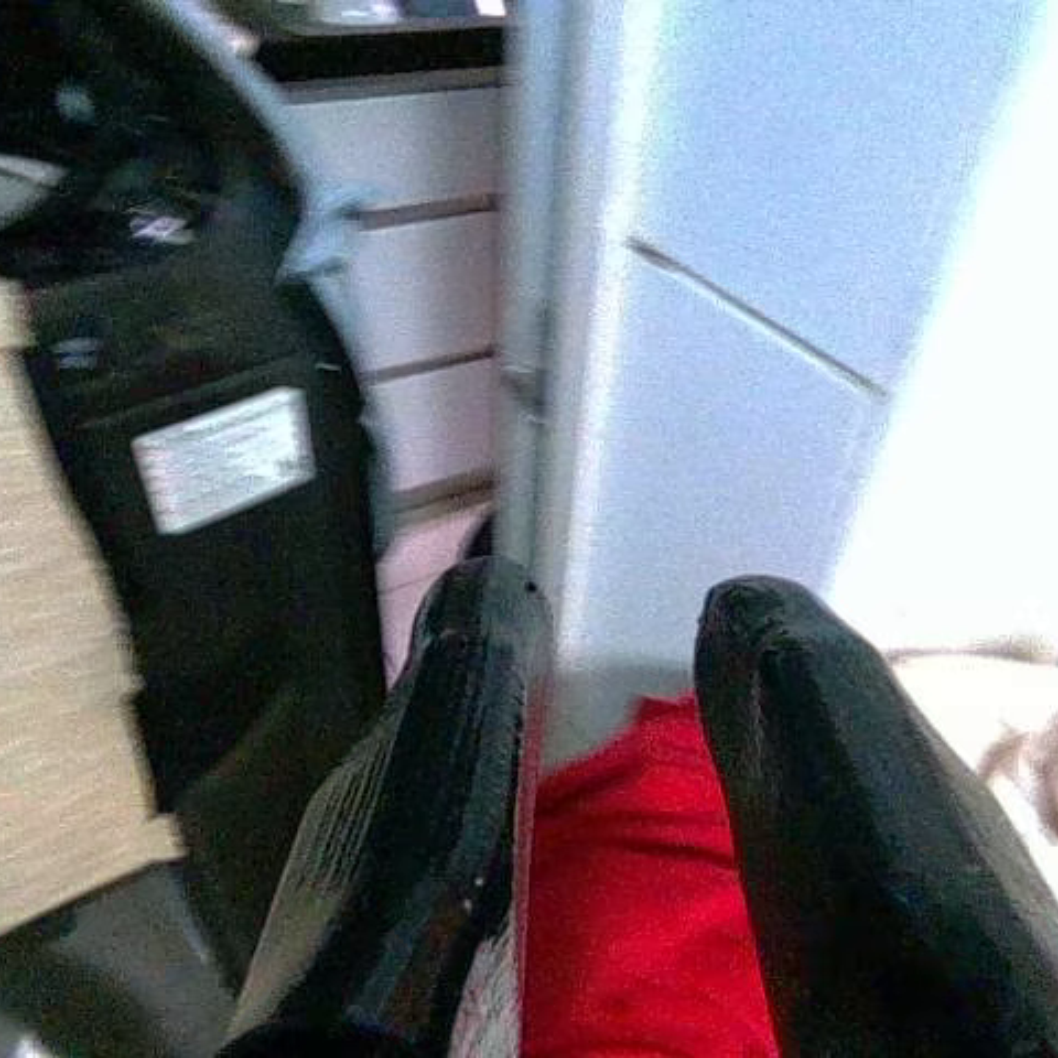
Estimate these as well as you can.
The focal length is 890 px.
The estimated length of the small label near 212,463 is 71 millimeters.
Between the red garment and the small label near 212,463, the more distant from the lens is the small label.
